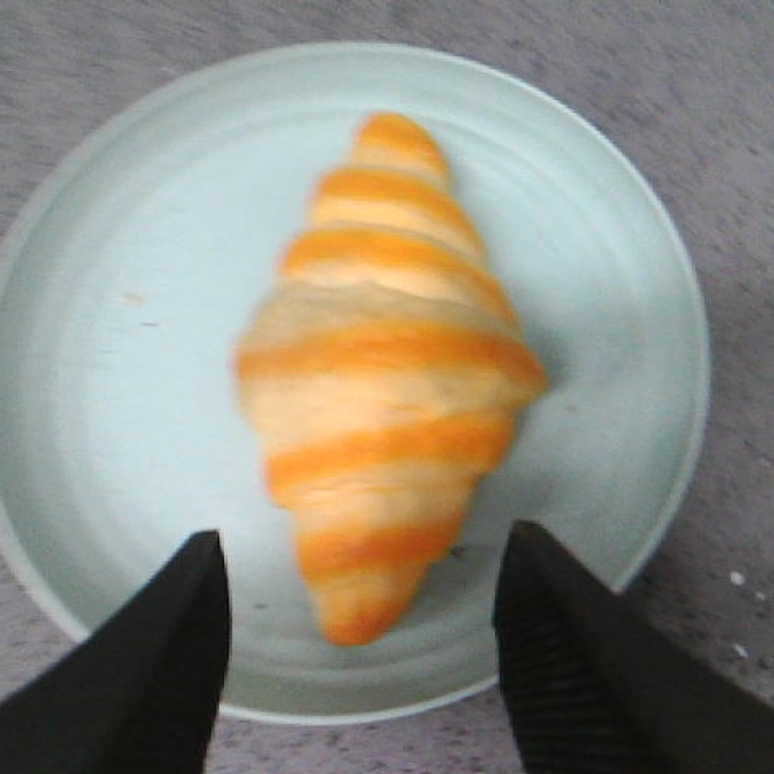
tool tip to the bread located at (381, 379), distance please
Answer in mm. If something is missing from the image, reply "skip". 81 millimetres
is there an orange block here nope
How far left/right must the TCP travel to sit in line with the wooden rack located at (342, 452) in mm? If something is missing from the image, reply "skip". skip
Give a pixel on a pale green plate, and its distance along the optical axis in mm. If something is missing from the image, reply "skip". (76, 357), 244 millimetres
